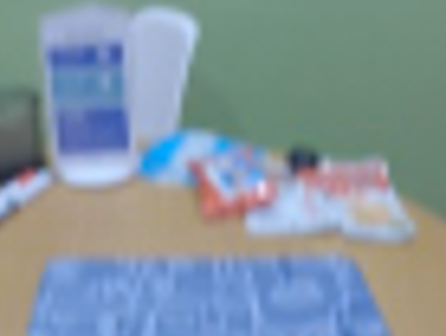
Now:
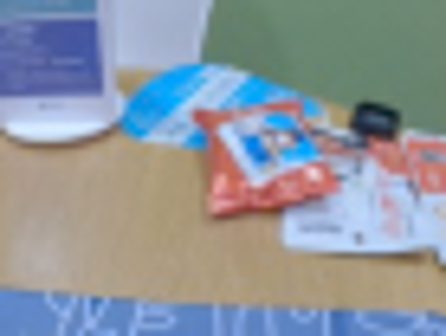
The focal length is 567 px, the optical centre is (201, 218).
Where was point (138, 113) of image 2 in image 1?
[150, 164]
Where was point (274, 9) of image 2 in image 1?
[228, 88]
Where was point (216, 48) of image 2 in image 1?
[191, 121]
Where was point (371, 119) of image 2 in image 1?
[299, 157]
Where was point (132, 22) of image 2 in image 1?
hidden
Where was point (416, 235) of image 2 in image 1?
[328, 221]
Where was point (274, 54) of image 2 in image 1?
[231, 123]
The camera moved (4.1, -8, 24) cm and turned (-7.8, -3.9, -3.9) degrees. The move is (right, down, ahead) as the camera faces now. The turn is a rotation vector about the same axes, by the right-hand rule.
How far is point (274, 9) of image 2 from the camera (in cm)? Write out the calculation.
Match in image 1: (228, 88)
Lens distortion: too large to triangulate
Estimated depth ≈ 113.0 cm
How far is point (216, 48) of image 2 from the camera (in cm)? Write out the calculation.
Match in image 1: (191, 121)
Lens distortion: too large to triangulate
Estimated depth ≈ 119.9 cm
